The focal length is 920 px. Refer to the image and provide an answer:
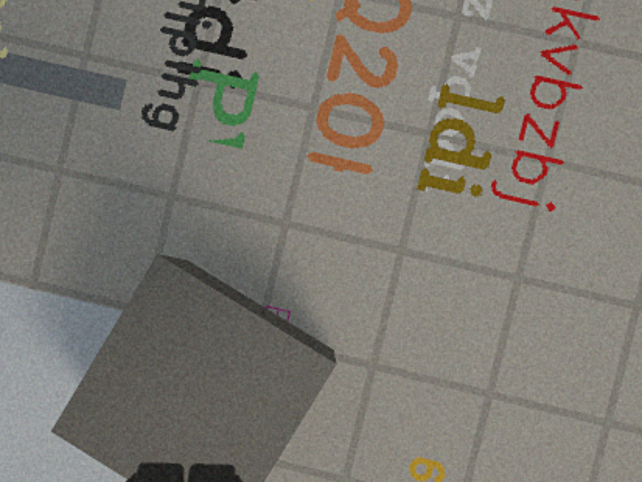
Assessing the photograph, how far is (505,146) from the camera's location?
25.0 cm

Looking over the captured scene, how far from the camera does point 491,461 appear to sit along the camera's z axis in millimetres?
245

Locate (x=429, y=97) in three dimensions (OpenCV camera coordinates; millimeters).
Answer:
(29, -38, 250)

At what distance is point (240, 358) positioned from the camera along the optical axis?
0.201 meters

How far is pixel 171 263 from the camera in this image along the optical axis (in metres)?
0.202

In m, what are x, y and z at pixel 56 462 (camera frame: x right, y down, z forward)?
(-0.072, 0.061, 0.245)

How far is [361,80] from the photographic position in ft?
0.822

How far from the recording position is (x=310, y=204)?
249 millimetres

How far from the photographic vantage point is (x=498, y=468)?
24.5cm

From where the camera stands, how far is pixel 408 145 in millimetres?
250

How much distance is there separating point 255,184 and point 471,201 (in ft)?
0.189
